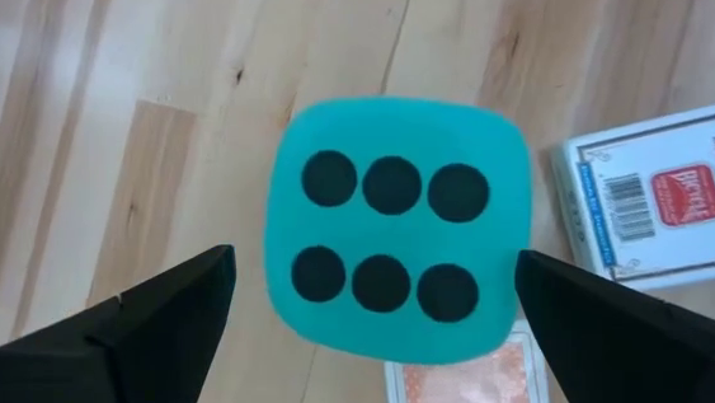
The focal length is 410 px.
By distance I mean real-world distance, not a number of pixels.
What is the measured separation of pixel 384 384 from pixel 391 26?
0.174 meters

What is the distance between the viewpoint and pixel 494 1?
19.5cm

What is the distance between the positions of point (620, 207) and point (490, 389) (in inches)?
3.59

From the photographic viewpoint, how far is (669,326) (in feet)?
0.223

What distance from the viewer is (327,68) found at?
0.206 metres

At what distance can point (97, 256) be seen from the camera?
0.733ft

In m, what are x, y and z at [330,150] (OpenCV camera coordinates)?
(-0.008, -0.015, 0.119)

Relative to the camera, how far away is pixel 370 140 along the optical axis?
117 millimetres

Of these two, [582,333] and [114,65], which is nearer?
[582,333]

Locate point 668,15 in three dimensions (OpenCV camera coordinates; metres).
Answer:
(0.136, -0.082, 0.185)

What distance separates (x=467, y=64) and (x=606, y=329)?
148 mm

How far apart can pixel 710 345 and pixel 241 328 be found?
191 millimetres

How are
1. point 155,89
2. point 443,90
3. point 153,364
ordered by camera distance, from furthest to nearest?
point 155,89
point 443,90
point 153,364

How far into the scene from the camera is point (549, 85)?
0.628ft

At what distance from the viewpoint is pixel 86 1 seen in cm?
22.6

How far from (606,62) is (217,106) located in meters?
0.188

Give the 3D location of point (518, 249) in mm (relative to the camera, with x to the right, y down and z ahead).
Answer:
(42, 13, 111)

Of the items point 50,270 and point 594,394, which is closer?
point 594,394

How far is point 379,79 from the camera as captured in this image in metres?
0.202

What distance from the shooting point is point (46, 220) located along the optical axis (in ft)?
0.748

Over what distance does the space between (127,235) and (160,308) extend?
0.177 metres

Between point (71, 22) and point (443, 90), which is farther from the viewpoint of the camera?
point (71, 22)

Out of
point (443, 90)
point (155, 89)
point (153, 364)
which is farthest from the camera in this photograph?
point (155, 89)
